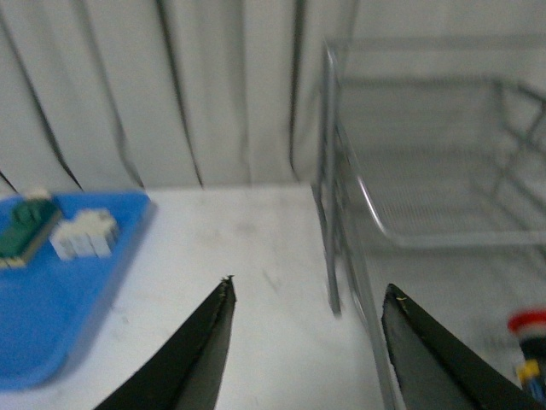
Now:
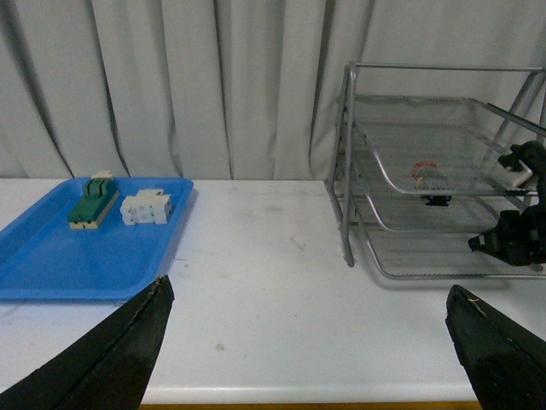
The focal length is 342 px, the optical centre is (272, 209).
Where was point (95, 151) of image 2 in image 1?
[32, 162]
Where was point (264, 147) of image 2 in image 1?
[235, 149]
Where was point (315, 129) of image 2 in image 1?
[296, 125]
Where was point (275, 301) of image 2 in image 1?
[232, 377]
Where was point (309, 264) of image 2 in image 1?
[282, 313]
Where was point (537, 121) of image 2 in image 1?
out of view
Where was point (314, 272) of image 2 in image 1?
[288, 327]
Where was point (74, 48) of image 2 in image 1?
out of view
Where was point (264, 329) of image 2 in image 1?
out of view
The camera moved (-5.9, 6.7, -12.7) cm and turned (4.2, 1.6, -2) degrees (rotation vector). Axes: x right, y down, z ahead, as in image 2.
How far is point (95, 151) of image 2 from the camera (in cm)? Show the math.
Same point in image 1: (32, 162)
Lens distortion: small
With the camera's turn undone = (32, 162) rotated by (-4.2, -1.6, 2) degrees = (21, 178)
Disparity in x = 21 - 95 = -74 px
Pixels from centre = 21 - 272 = -251 px
Depth = (focal length * move right - pixels from centre * move ahead) / disparity = (342 * (-5.9) - (-251) * (-12.7)) / (-74) = (-2017.8 - 3187.7) / (-74) = -5205.5 / (-74) = 70.3 cm
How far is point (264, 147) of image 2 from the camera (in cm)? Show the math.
Same point in image 1: (235, 149)
Lens distortion: small
With the camera's turn undone = (235, 149) rotated by (-4.2, -1.6, 2) degrees = (227, 173)
Disparity in x = 227 - 264 = -37 px
Pixels from centre = 227 - 272 = -45 px
Depth = (focal length * move right - pixels from centre * move ahead) / disparity = (342 * (-5.9) - (-45) * (-12.7)) / (-37) = (-2017.8 - 571.5) / (-37) = -2589.3 / (-37) = 70.0 cm
